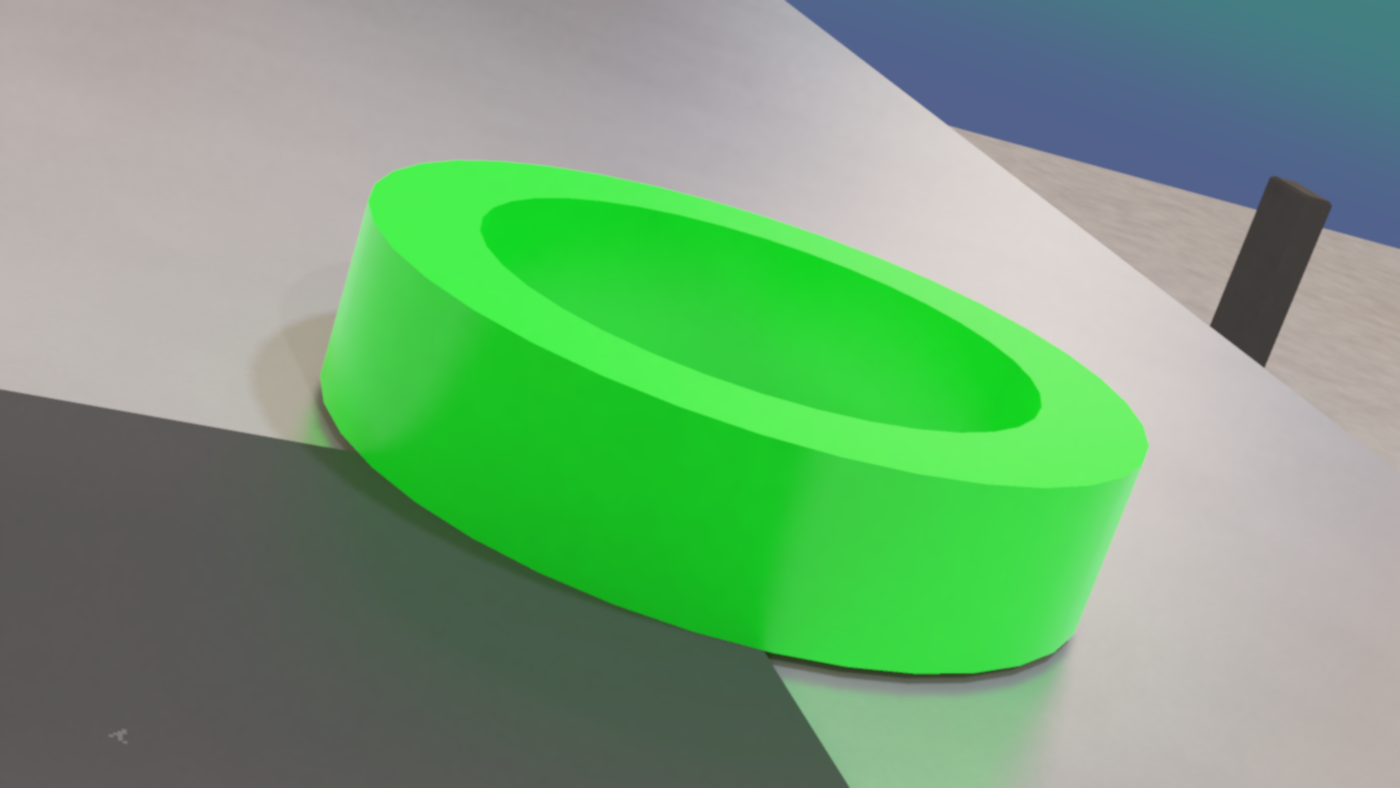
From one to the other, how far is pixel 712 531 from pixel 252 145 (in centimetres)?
17.3

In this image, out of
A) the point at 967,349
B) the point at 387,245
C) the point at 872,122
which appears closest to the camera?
the point at 387,245

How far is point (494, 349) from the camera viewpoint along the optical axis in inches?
9.28

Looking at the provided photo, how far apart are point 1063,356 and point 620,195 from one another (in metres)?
0.068

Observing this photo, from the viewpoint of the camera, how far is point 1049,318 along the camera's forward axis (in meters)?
0.441

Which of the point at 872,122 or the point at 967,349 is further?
the point at 872,122

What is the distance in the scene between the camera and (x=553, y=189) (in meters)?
0.301

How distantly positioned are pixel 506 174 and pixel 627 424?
81 millimetres

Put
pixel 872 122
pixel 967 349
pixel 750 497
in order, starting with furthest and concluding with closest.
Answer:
pixel 872 122 > pixel 967 349 > pixel 750 497

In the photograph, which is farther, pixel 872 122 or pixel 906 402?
pixel 872 122

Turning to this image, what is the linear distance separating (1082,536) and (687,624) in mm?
51

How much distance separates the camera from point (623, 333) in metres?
0.315

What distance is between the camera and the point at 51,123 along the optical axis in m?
0.348

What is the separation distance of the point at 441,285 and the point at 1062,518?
76mm

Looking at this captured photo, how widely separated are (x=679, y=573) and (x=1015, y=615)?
1.68 inches

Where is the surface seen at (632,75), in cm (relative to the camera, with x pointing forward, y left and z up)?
(55.6, 1.8, 8.3)

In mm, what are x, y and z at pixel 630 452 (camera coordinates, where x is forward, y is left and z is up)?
(230, 7, -6)

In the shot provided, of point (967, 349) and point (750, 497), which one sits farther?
point (967, 349)

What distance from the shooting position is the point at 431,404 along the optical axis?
0.242m

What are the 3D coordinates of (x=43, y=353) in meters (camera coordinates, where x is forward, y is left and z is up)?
(0.255, 0.078, 0.005)

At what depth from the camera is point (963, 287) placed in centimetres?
44.3

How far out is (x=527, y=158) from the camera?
430mm

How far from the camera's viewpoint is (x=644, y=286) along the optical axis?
1.027 ft
